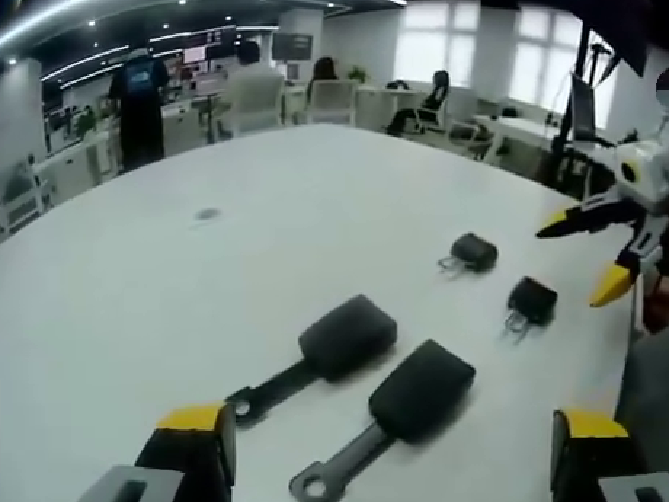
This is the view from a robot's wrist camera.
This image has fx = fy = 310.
Q1. Can you tell if the spot at pixel <182, 363> is more than 0.41 metres away from the camera? (Y/N)
A1. N

Q2. Determine the distance from the spot at pixel <253, 73> to the spot at pixel <442, 34>. Report lengths in metres. Leave out the unit.
A2. 3.72

Q3. Tell me the distance between the camera and the spot at pixel <304, 226>. Report lengths in metres. Leave out the unit.
A3. 0.45

Q4. Is the spot at pixel <362, 60> nearer to the point the photo was taken from than the spot at pixel <253, 73>? (Y/N)
A4. N

Q5. Depth-wise, the spot at pixel <144, 268> or the spot at pixel <406, 2>: which comes first?
A5. spot at pixel <144, 268>

Q6. Please give distance of the spot at pixel <144, 268> from the spot at pixel <182, 363>. Report lengths in metres. Leave out the unit.
A6. 0.19

Q7. Depth to the spot at pixel <442, 34>, please. Report lengths in metres. Leave out the unit.
A7. 4.06

